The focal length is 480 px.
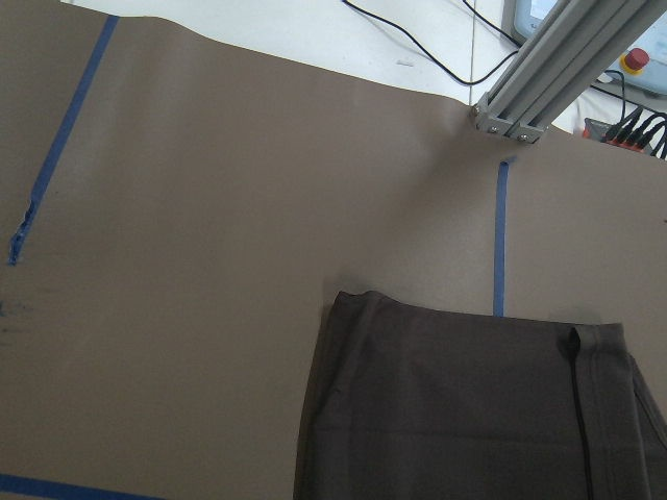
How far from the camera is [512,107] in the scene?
1.501 ft

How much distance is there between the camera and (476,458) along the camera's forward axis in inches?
14.97

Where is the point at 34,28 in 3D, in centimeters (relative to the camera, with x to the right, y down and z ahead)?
(-27.3, -20.5, 43.9)

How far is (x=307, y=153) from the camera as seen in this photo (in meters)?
0.449

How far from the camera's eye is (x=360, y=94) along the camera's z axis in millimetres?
483

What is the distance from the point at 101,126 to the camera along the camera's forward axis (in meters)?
0.418

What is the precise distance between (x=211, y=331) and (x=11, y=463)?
0.505 ft

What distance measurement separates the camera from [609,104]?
2.236 ft

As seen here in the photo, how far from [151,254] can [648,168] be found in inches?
20.26

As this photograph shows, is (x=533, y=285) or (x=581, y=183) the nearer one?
(x=533, y=285)

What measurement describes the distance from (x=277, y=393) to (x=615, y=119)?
61.0 cm

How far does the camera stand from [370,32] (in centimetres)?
65.3

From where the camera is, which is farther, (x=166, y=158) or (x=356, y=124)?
(x=356, y=124)

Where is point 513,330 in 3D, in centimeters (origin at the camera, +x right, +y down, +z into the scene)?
(15.7, 6.8, 42.5)

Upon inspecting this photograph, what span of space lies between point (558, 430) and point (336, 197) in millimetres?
272

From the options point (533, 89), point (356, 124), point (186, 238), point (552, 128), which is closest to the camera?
point (186, 238)

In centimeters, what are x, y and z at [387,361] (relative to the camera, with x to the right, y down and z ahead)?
(4.3, 8.8, 39.3)

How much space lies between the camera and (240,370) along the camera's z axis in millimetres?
371

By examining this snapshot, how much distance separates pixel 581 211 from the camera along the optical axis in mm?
486

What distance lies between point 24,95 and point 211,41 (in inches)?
6.77

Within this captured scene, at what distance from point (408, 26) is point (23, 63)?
0.472m

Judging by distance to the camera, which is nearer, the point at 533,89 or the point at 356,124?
the point at 533,89

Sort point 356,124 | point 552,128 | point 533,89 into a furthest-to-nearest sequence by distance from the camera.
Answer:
point 552,128, point 356,124, point 533,89
